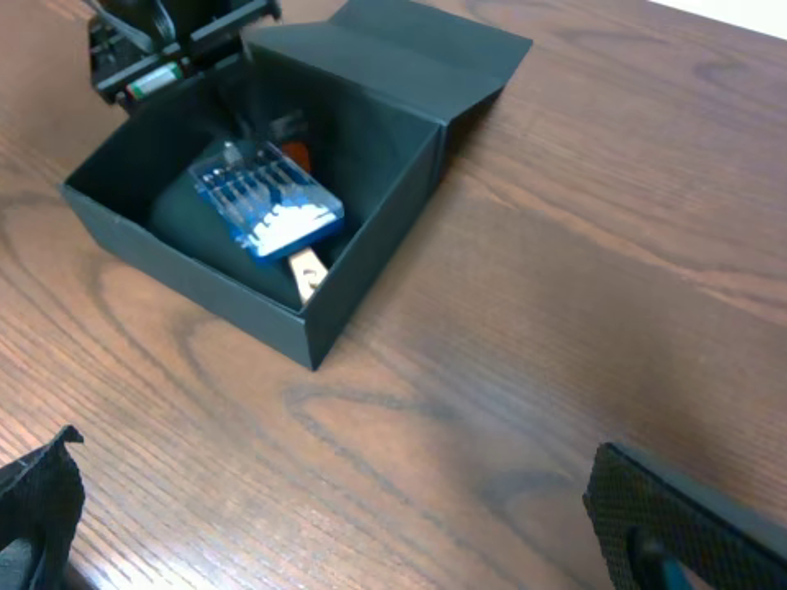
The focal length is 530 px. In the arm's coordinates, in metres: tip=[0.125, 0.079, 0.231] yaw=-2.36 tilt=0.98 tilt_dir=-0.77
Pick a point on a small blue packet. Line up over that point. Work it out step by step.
Small blue packet: at (281, 212)
Going straight down, the gripper lands at: (343, 578)
Offset right in the picture ≈ -0.043 m
Offset up in the picture ≈ 0.230 m
Picture right, in the arm's axes = (cos(yaw), sin(yaw)) = (cos(-2.36), sin(-2.36)) = (-0.710, -0.704)
Picture up, in the arm's axes = (-sin(yaw), cos(yaw)) = (0.704, -0.710)
Move = offset right × picture right + offset up × picture up = -0.043 × (-0.710, -0.704) + 0.230 × (0.704, -0.710) = (0.192, -0.133) m
New position = tip + move = (0.125, 0.079) + (0.192, -0.133) = (0.317, -0.054) m
Length of the move = √(0.192² + (-0.133)²) = 0.234 m
Lined up to begin with (within 0.02 m)? 0.234 ≥ 0.02, so no
